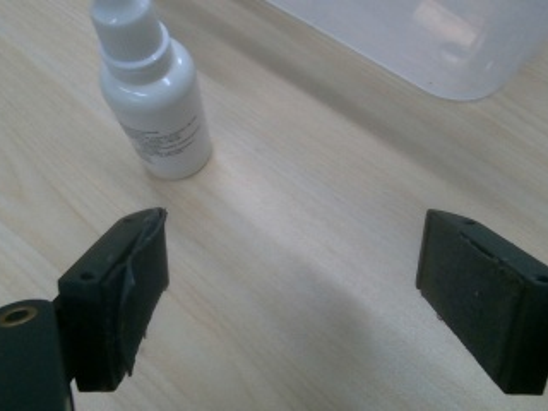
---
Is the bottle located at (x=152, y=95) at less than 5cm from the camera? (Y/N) N
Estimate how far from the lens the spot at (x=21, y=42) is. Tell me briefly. 18.0cm or so.
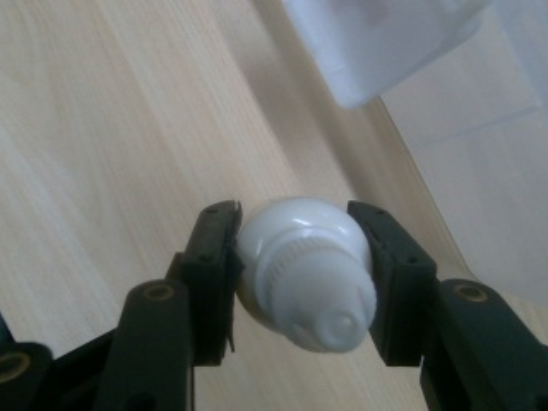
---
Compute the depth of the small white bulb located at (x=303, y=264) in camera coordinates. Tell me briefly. Roughly 6.9cm.
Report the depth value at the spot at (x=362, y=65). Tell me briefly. 12.6cm.
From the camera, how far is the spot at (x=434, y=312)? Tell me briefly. 7.1cm, roughly.
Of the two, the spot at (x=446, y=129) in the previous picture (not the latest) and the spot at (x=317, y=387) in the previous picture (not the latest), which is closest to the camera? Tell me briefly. The spot at (x=317, y=387) in the previous picture (not the latest).
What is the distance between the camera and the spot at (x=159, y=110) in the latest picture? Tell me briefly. Roughly 17.7cm.
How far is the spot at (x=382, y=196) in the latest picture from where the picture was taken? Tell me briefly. Depth: 19.0cm.
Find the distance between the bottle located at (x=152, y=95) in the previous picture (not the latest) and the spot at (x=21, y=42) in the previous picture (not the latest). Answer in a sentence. It's about 12.7cm.
